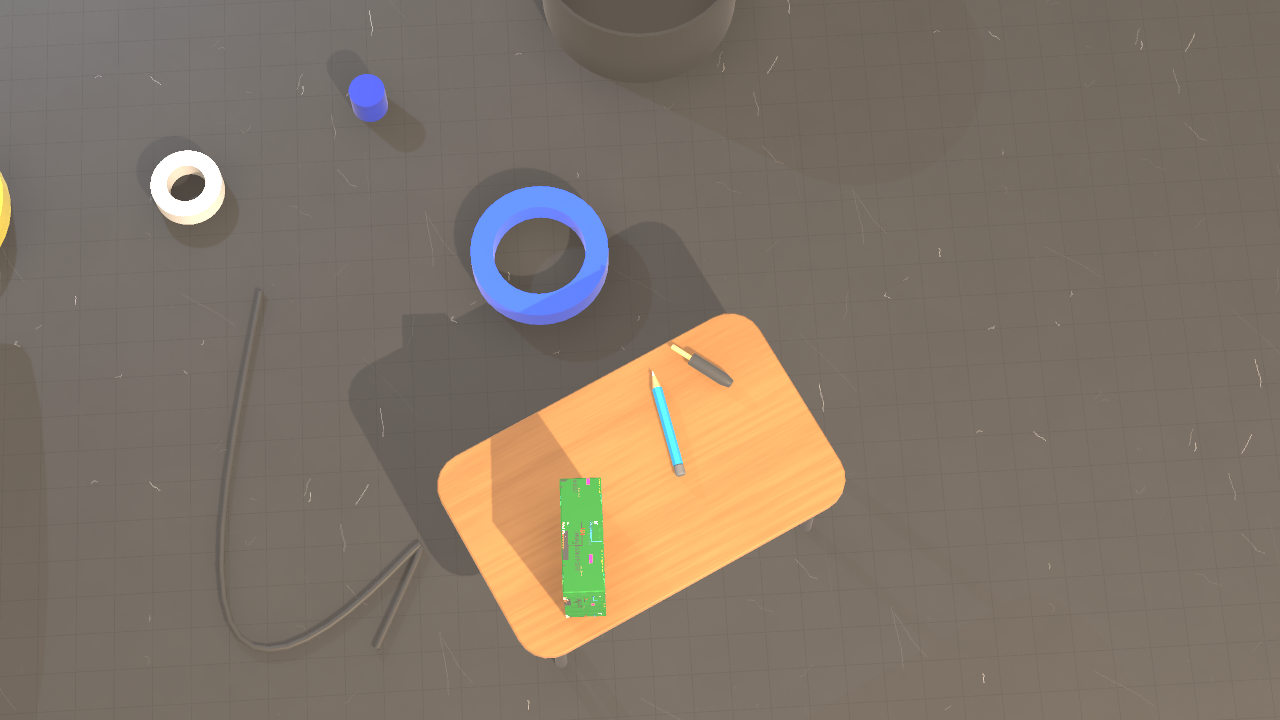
I'm wondering how far the spot at pixel (509, 447) is from the pencil near (667, 427). Report lengths in feet. Digits only.
0.4
I'd like the distance from the camera to the spot at pixel (701, 88). Report lengths in feet. Digits only.
7.0
i need the depth for the spot at pixel (509, 447)
Report lengths in feet. Digits only.
6.2
How far is the spot at pixel (701, 88) to the box near (582, 547) in feet? Digits only.
1.6
Between the spot at pixel (670, 257) and the spot at pixel (711, 321), how far is it in feet? Digits only.
0.5
